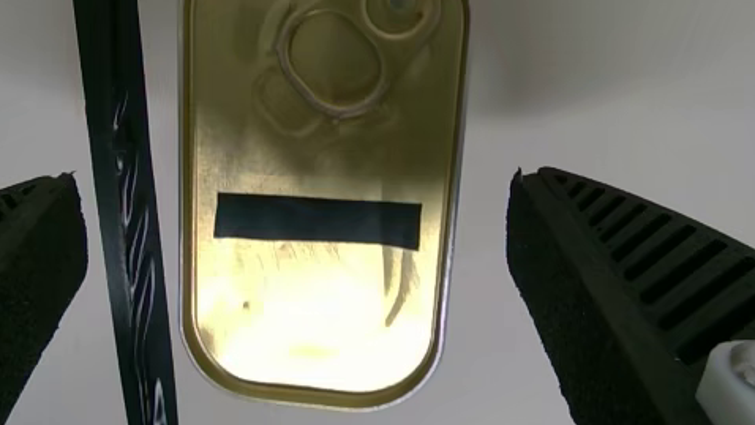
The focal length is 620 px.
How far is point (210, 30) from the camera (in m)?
0.12
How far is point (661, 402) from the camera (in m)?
0.06
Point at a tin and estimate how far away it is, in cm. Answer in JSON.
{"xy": [323, 152], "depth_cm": 12.8}
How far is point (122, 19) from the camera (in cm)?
17.1
